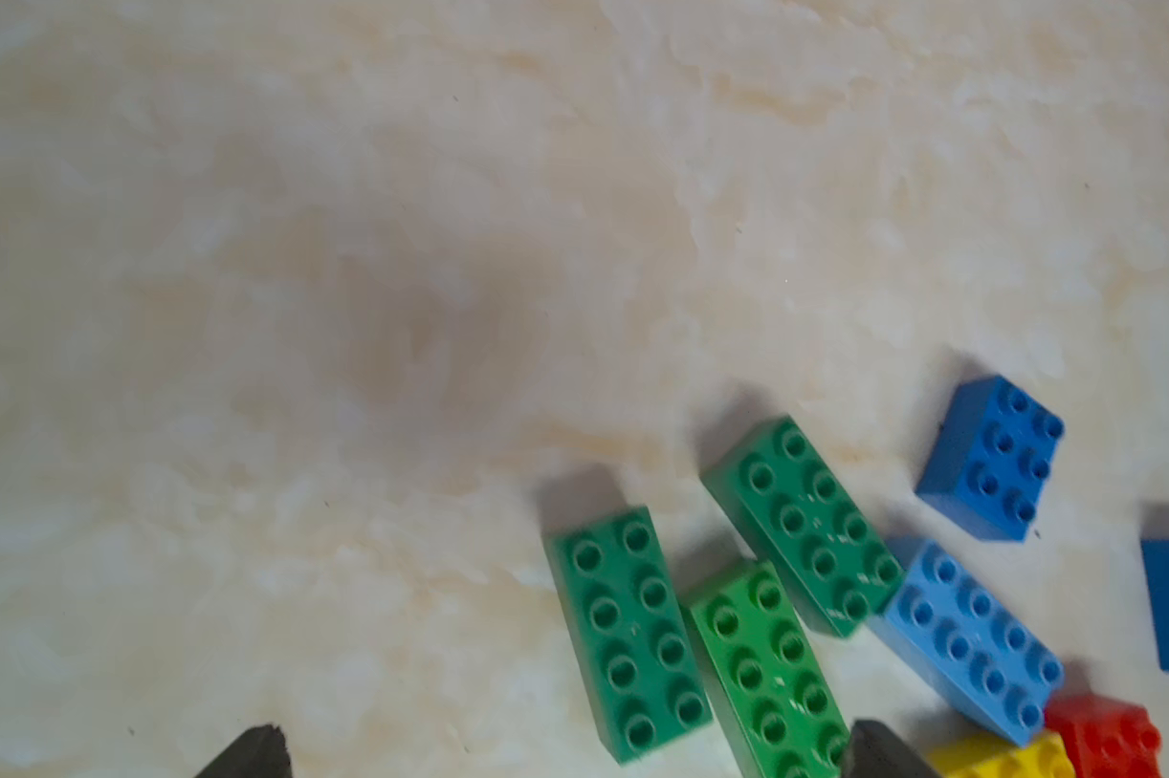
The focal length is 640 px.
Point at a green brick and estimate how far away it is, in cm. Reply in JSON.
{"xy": [650, 704], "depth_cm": 18.5}
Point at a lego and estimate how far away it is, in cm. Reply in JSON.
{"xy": [949, 629], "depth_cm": 20.7}
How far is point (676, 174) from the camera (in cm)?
23.6
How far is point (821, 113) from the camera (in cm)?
25.5
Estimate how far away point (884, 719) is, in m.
0.22
